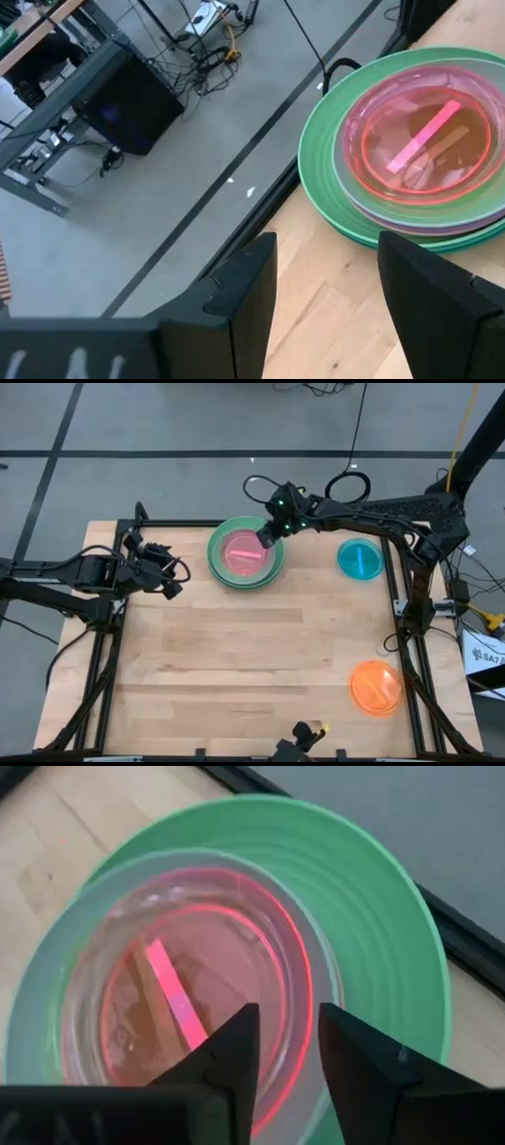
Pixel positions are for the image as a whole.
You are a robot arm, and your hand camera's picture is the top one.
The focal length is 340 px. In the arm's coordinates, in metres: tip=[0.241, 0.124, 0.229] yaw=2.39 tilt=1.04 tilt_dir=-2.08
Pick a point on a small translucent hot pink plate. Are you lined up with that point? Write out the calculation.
Small translucent hot pink plate: pixel (428, 142)
Spot straight below the gripper: (413, 373)
Error right in the picture: about 0.060 m
Error up in the picture: about 0.195 m
Picture right, in the arm's axes = (cos(yaw), sin(yaw)) = (cos(2.39), sin(2.39)) = (-0.731, 0.683)
Picture up, in the arm's axes = (-sin(yaw), cos(yaw)) = (-0.683, -0.731)
Move = error right * picture right + error up * picture up = 0.060 * (-0.731, 0.683) + 0.195 * (-0.683, -0.731) = (-0.177, -0.102) m
Goal = tip + move = (0.241, 0.124) + (-0.177, -0.102) = (0.064, 0.022) m
Distance to move = sqrt((-0.177)^2 + (-0.102)^2) = 0.204 m
Lined up (within 0.02 m)? 0.204 >= 0.02, so no
